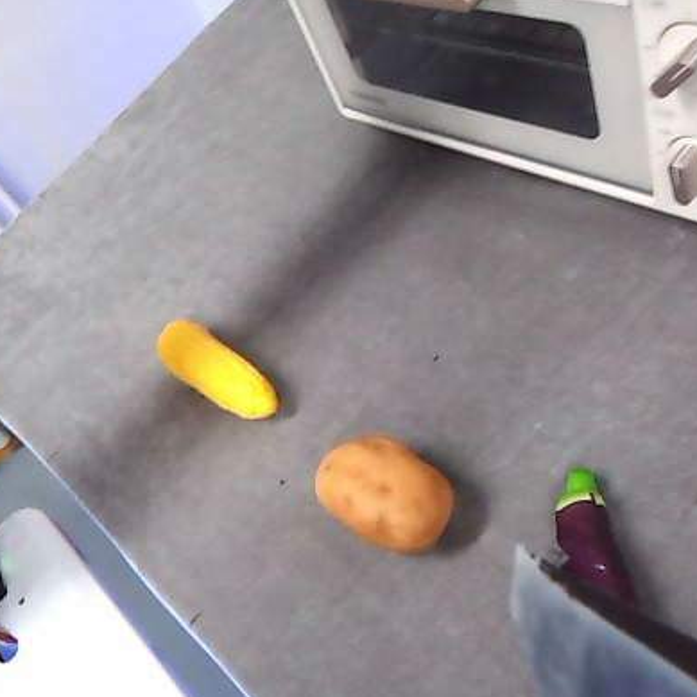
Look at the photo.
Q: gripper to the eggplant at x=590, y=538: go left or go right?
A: Right.
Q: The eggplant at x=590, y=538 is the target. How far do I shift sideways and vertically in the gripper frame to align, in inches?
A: Right: 7.3 in; down: 5.7 in.
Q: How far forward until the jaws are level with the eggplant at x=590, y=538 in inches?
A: 10.5 in.
